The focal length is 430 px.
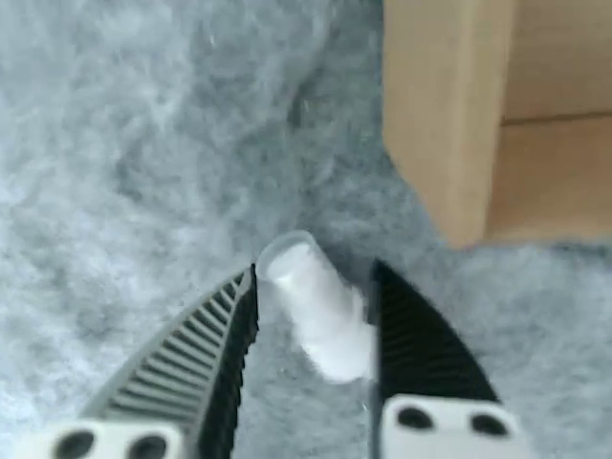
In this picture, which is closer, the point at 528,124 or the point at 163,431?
the point at 163,431

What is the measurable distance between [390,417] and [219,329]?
0.154 feet

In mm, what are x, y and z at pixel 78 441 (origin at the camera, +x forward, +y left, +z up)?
(72, 38, -35)

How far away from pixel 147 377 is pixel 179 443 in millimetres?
21

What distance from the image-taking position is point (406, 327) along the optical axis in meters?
0.103

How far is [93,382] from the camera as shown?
0.513 ft

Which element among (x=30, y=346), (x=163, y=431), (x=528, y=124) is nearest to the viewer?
(x=163, y=431)

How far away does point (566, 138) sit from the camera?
9.9cm

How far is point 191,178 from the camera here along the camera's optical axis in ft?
0.396

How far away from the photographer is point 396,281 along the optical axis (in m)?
0.121

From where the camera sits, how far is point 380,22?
0.103 meters

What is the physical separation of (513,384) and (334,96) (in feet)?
0.388

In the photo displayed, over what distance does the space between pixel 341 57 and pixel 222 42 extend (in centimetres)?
2.9

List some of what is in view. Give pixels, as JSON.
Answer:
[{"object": "cardboard box", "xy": [450, 116]}]

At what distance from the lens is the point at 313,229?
12.7 centimetres

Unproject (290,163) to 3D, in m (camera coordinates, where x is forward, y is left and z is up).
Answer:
(0.119, 0.004, 0.019)

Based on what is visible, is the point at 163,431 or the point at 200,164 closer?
the point at 163,431

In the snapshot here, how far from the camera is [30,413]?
16.5cm
